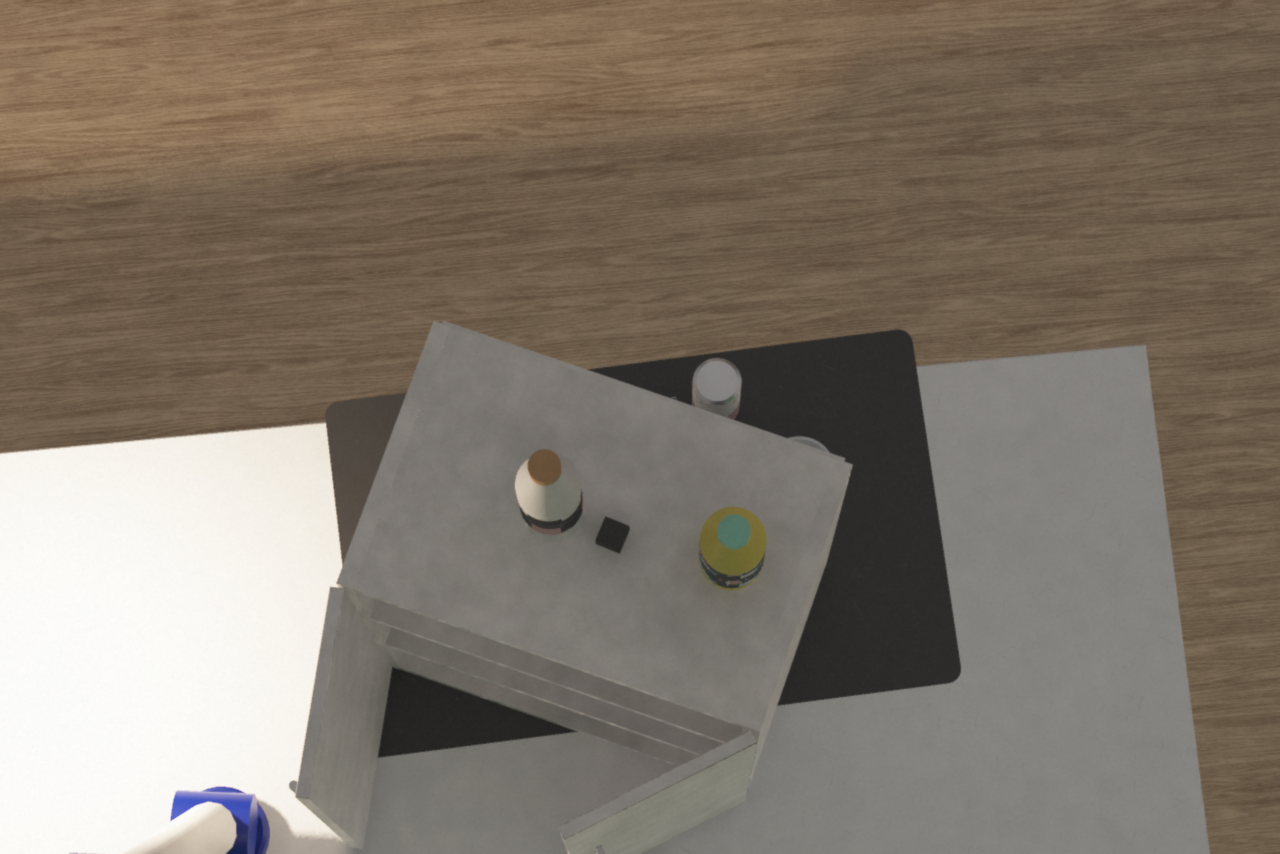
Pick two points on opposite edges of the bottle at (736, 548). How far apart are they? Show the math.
Real span ≈ 5.9 cm
Edges: (699, 545), (764, 551)
Span in the image = √((764 − 699)² + (551 − 545)²) = 65 px
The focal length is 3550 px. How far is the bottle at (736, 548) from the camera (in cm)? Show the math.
Depth = focal length × real span / span in the image = 3550 × 5.9 / 65 = 322.2 cm
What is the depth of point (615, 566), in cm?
336.1
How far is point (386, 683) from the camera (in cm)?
389.5
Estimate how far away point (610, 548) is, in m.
3.35
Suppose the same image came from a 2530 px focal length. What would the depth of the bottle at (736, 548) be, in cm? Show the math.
Depth = focal length × real span / span in the image = 2530 × 5.9 / 65 = 229.6 cm
